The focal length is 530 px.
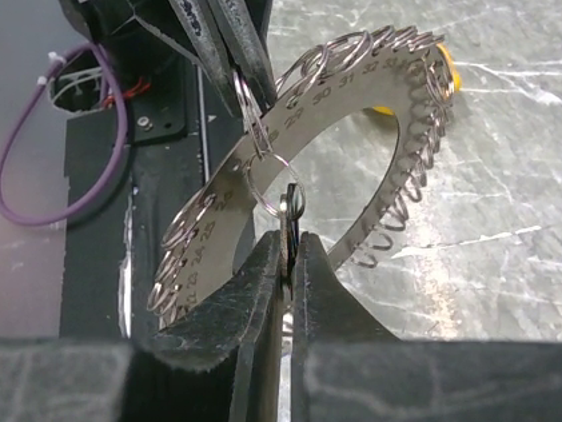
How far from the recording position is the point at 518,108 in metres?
0.43

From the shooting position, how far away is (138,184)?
1.497ft

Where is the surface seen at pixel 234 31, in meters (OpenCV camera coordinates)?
(-0.011, -0.041, 0.119)

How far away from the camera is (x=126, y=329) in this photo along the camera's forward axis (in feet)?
1.31

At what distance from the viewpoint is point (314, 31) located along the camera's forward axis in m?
0.51

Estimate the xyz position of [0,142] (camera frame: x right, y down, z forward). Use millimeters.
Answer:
(-266, -66, 507)

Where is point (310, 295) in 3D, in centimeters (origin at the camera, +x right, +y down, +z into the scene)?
(0.6, 1.6, 9.8)

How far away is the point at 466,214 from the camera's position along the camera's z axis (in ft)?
1.30

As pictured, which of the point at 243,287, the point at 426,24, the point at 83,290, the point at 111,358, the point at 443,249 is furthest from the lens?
the point at 426,24

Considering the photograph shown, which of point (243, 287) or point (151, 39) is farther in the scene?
point (151, 39)

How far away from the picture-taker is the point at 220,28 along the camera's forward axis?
12.1 cm

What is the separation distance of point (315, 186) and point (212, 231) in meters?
0.28

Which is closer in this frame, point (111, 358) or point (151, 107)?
point (111, 358)

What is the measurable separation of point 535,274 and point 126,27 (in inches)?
14.95

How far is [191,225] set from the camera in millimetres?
148

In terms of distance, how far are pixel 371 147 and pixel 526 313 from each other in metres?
0.17

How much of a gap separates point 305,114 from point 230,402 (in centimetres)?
9.8

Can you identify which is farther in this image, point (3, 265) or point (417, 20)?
point (417, 20)

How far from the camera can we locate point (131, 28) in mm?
448

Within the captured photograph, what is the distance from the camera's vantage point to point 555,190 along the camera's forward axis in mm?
390

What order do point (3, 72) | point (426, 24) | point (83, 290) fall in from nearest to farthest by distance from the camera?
point (83, 290) < point (426, 24) < point (3, 72)

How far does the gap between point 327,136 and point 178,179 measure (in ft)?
0.44
